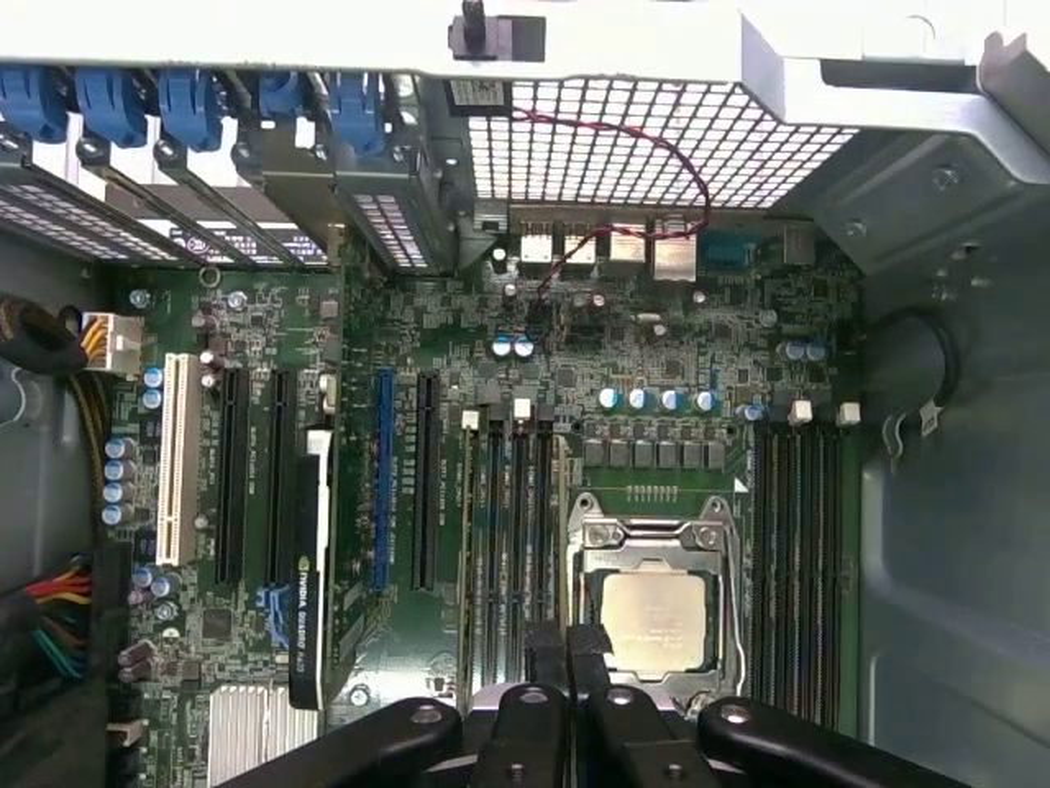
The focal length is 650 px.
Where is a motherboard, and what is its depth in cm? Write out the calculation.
Pixel: (432, 467)
Opposite edges: (110, 526), (857, 467)
Size in pixels = sqrt((857 - 110)^2 + (526 - 467)^2) = 749 px
Real size: about 31.7 cm
Depth = focal length * real size / size in pixels = 650 * 31.7 / 749 = 27.5 cm
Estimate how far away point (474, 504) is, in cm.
27.4
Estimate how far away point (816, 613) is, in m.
0.274
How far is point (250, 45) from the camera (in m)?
0.129
